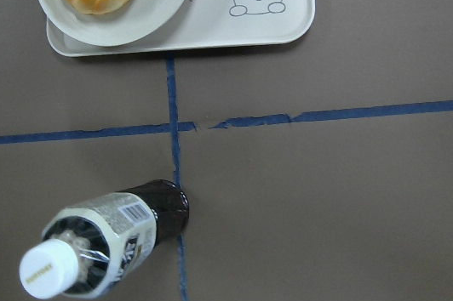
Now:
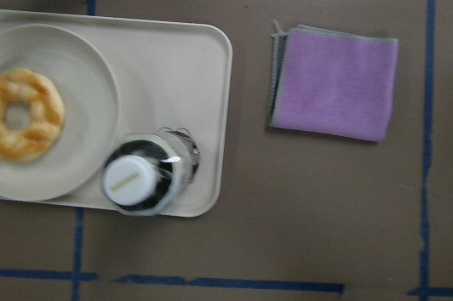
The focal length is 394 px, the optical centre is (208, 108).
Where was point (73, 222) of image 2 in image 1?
[164, 71]
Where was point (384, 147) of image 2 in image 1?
out of view
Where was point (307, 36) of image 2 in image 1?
out of view
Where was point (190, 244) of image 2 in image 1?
[290, 77]
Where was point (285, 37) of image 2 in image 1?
out of view
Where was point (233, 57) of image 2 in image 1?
out of view
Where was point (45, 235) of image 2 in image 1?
[138, 89]
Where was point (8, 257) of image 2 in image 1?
[105, 116]
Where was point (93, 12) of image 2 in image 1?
out of view
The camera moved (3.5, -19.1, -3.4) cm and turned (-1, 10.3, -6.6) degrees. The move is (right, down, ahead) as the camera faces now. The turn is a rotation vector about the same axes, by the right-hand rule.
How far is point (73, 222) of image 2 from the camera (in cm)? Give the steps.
Match in image 1: (164, 71)
Lens distortion: small
Corrected for the turn = (164, 71) rotated by (1, -10.3, 6.6) degrees = (95, 53)
Shift in y = 53 - 222 = -169 px
Pixels from centre = 53 - 108 = -55 px
Depth = (focal length * move down - pixels from centre * move ahead) / shift = (394 * (-19.1) - (-55) * (-3.4)) / (-169) = (-7525.4 - 187) / (-169) = -7712.4 / (-169) = 45.6 cm
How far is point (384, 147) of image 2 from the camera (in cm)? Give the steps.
Match in image 1: out of view, so can't triangulate
Estimated depth ≈ 45.1 cm
